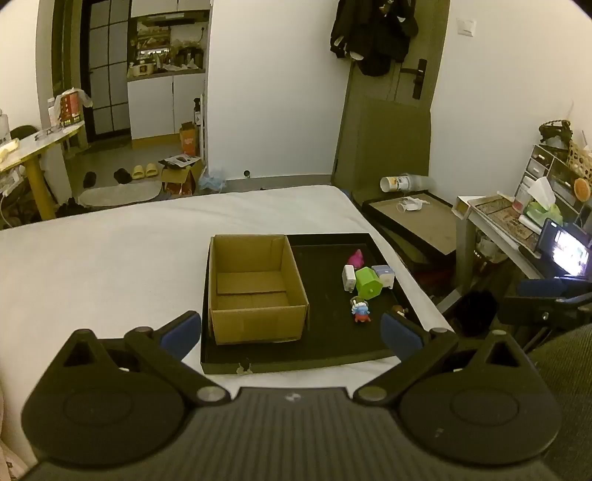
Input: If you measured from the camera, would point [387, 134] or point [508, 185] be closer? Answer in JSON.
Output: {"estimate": "point [508, 185]"}
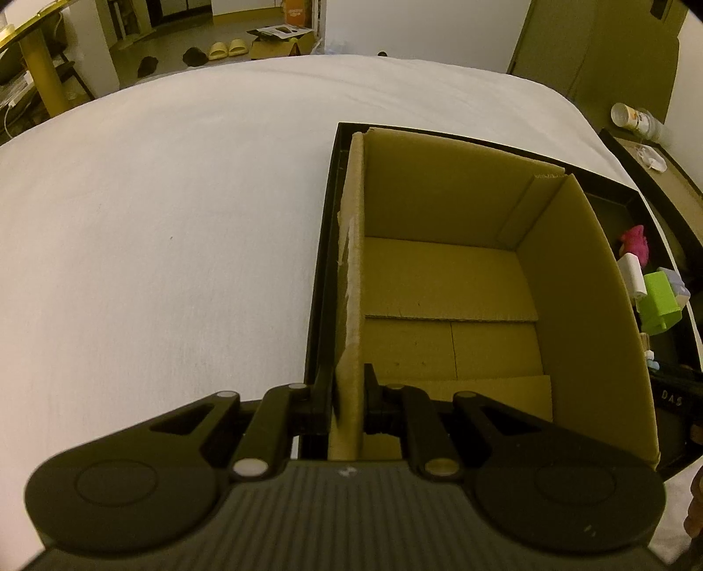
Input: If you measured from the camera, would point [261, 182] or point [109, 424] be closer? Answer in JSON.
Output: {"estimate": "point [109, 424]"}
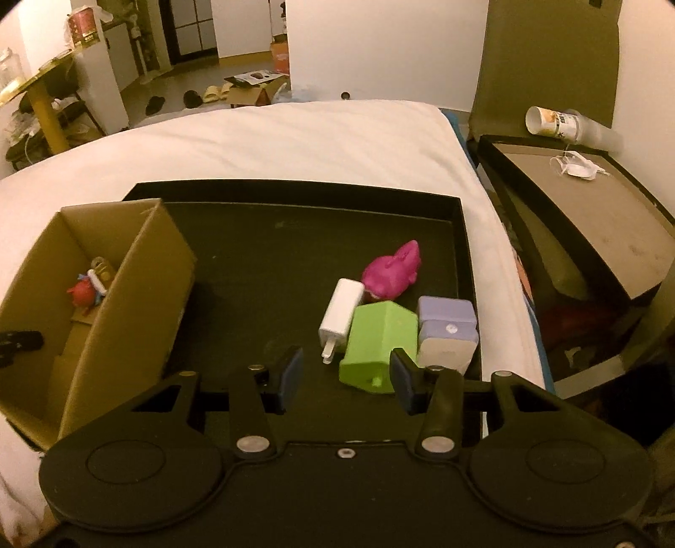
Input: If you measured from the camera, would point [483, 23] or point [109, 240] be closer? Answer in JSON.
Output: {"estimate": "point [109, 240]"}
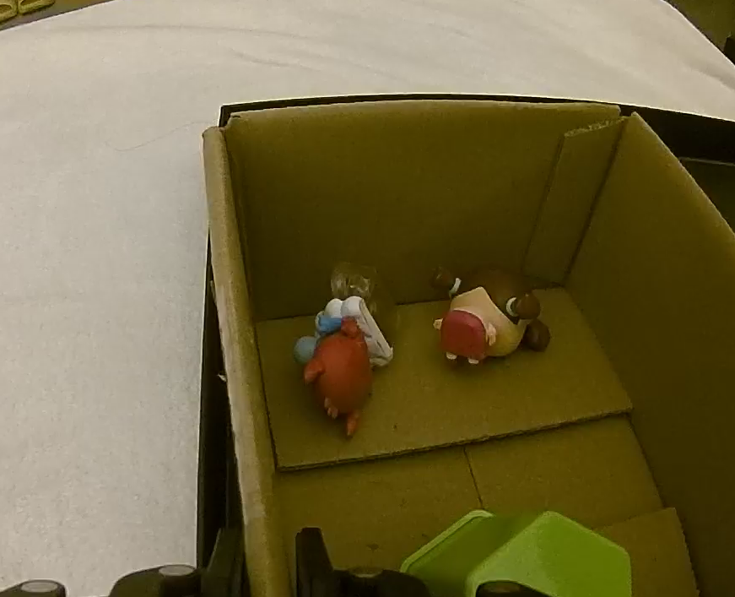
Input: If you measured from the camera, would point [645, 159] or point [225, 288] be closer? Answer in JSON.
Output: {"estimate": "point [225, 288]"}
